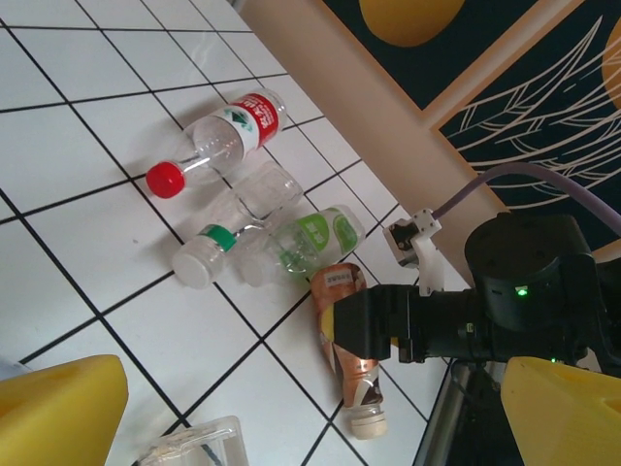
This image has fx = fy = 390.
left or right: which way must the bottle at x=214, y=145 shift to be centred horizontally in the frame?
=> Right.
Which direction, right or left, would a robot push the green label at x=345, y=235 to get it to the bottle at x=214, y=145?
=> Left.
Using the bottle at x=214, y=145 as the anchor, which vertical direction in the image is the green label at x=345, y=235? Answer up or down.
=> Down.
